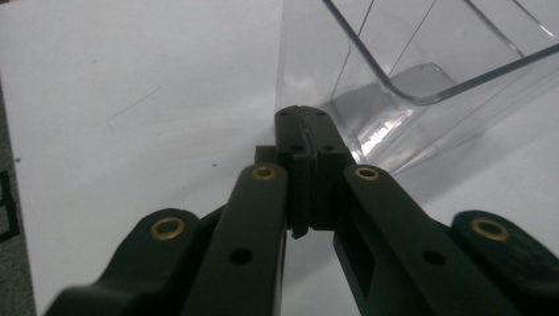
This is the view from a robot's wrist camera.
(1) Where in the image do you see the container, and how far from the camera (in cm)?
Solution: (422, 73), 19.9 cm
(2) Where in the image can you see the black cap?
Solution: I'd need a view that shows the black cap, and this one doesn't.
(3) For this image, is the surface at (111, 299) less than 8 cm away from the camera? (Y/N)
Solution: Y
